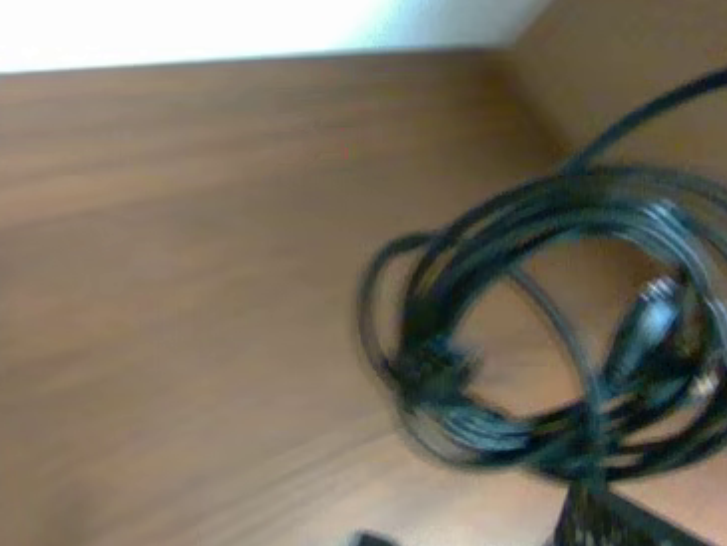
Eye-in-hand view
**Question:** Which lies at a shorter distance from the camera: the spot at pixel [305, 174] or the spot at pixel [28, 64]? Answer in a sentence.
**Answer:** The spot at pixel [28, 64] sits closer.

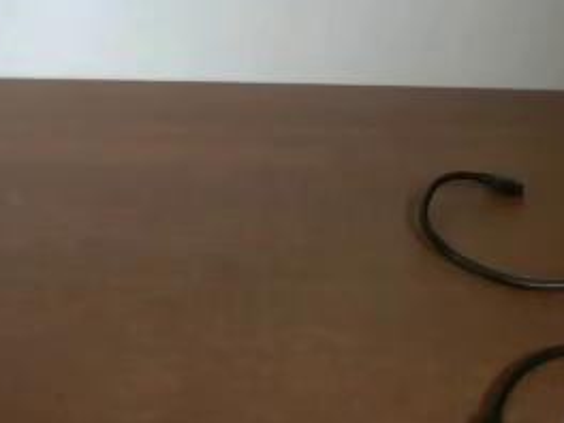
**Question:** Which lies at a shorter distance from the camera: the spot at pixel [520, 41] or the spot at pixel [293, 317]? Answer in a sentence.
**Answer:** The spot at pixel [293, 317] sits closer.

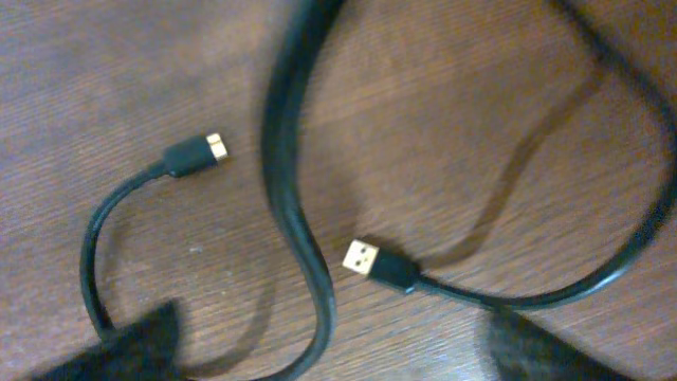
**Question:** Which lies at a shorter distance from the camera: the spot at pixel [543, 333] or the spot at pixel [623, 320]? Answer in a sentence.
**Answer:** The spot at pixel [543, 333] sits closer.

